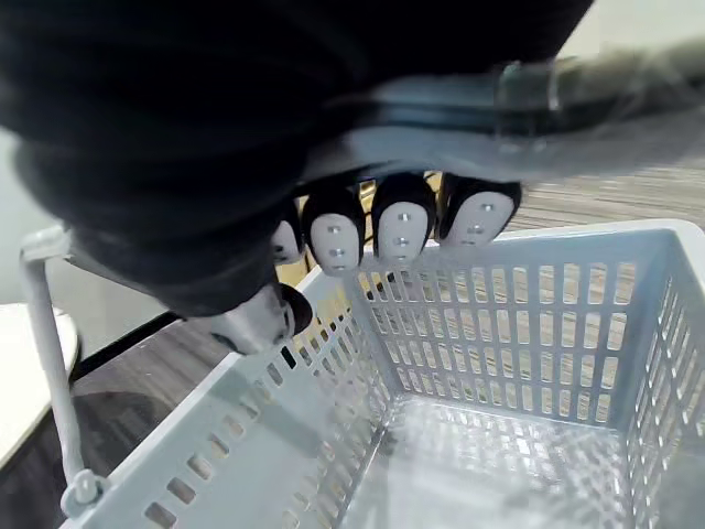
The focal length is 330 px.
what's the real distance the slotted wall at column 529, row 332 to point column 531, row 343
about 1.2 centimetres
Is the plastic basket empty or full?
It looks empty
depth from camera for the slotted wall at column 529, row 332
about 27.1 centimetres
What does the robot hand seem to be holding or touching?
Its fingers are by the corner of the basket, with something yellowish behind them, but it isn't clear whether it is gripping anything.
Is point column 240, row 205 nearer the camera than point column 531, row 343, or is it the reverse?
point column 240, row 205
the depth at point column 478, row 309?
about 28.2 centimetres
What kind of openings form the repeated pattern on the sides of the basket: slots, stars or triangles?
Slots
